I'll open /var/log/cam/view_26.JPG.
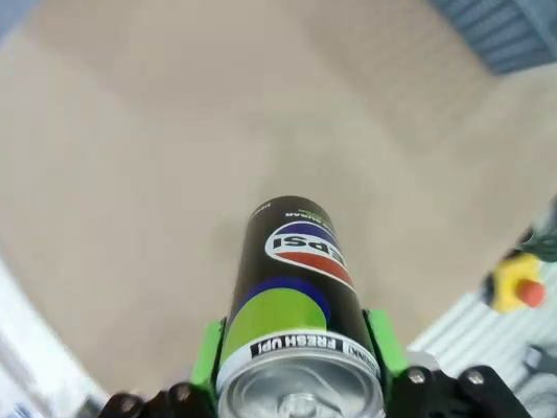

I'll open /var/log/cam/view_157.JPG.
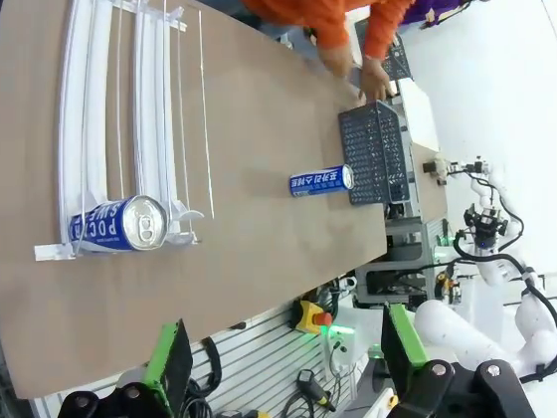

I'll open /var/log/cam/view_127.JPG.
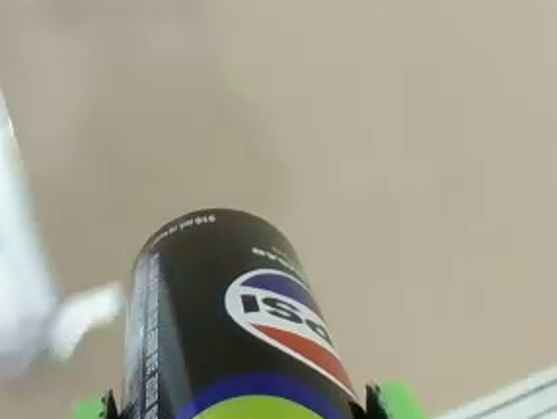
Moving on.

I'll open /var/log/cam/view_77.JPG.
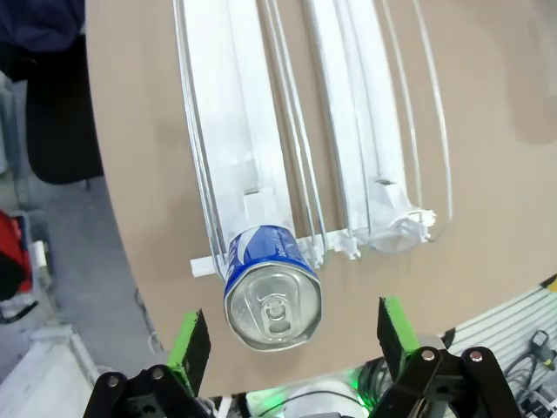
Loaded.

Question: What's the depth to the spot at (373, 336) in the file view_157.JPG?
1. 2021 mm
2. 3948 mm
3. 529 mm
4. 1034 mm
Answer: 4.

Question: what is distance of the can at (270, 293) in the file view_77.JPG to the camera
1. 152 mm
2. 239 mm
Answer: 1.

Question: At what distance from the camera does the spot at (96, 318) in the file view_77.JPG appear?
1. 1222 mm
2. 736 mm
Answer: 1.

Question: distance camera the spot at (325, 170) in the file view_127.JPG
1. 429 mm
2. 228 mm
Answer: 1.

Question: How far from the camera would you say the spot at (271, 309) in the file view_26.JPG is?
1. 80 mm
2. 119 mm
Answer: 2.

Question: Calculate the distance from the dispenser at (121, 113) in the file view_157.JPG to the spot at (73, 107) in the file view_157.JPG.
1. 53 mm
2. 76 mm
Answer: 2.

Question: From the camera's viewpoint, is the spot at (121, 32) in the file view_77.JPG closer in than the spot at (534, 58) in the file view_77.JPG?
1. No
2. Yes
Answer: 2.

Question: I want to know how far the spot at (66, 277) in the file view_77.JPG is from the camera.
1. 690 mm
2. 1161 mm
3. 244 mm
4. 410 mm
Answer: 2.

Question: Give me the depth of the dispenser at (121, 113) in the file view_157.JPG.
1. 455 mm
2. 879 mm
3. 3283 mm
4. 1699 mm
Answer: 1.

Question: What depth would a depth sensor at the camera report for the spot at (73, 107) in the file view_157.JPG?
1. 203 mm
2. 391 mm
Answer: 2.

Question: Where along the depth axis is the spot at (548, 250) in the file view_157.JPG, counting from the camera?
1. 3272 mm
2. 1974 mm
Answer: 1.

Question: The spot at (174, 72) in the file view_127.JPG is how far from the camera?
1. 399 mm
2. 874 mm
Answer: 1.

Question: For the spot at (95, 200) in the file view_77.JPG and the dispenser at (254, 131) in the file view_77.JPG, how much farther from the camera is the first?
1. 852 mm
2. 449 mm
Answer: 1.

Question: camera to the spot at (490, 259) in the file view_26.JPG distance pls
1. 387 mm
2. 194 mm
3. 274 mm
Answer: 1.

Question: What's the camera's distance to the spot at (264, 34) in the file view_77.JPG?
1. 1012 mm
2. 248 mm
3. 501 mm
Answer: 2.

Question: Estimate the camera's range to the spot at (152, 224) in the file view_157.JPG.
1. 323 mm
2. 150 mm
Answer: 1.

